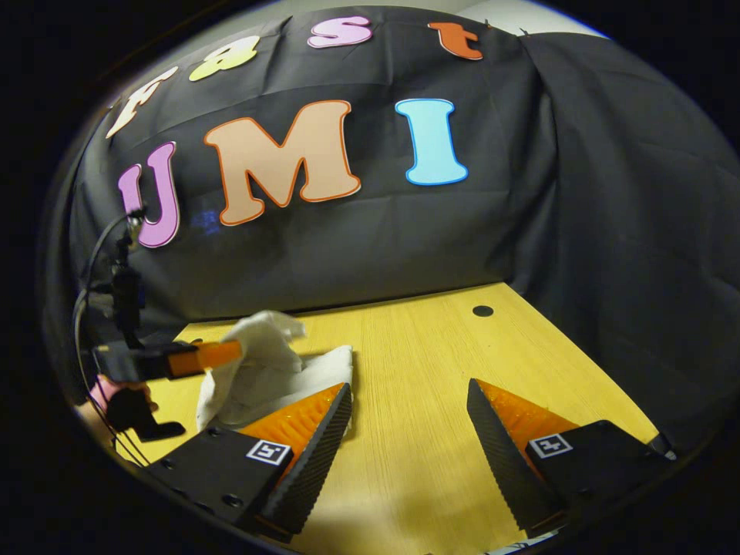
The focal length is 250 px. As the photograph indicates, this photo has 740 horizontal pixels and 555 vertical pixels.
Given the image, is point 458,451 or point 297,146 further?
point 297,146

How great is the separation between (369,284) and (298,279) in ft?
0.58

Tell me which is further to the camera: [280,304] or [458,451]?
[280,304]

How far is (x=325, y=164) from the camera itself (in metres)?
0.45

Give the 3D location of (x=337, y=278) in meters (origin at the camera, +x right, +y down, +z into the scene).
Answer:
(-0.080, 0.003, 0.601)

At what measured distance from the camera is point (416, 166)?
471mm

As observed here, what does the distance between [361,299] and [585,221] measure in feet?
2.15

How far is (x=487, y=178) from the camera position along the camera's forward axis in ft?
1.60

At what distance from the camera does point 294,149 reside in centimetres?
42.3

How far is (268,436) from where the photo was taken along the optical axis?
0.08m

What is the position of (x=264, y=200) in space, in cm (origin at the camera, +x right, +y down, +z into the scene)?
(-23.3, -18.8, 48.4)

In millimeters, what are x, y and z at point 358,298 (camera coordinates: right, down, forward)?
(-30, 63, 646)

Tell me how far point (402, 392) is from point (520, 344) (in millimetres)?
291

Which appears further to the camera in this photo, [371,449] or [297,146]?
[297,146]

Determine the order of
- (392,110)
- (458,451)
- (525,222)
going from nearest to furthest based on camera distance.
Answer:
(458,451) → (392,110) → (525,222)

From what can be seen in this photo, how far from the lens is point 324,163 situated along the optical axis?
0.45m

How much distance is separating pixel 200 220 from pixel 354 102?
0.44 meters

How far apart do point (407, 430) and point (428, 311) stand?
34.3 cm

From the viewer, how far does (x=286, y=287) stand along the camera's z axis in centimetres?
60.2

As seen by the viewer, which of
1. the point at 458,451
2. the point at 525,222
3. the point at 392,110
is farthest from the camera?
the point at 525,222

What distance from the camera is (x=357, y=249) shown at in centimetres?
56.2

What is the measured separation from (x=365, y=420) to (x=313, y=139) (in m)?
0.60

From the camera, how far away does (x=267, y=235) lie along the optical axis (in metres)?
0.52
